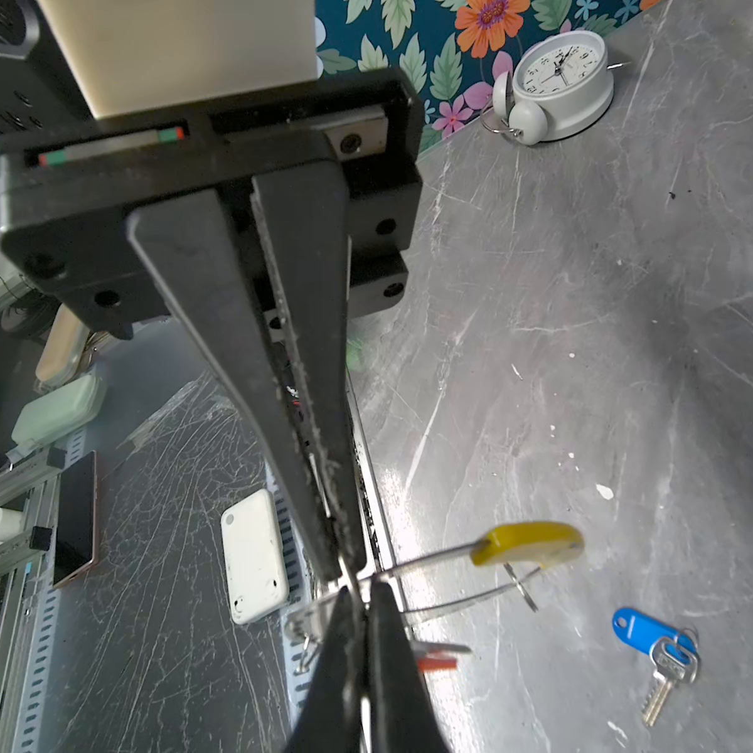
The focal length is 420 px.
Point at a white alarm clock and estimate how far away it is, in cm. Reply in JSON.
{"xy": [562, 90], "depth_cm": 48.9}
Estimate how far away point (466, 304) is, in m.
0.48
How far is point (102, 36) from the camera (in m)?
0.08
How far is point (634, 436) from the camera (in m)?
0.35
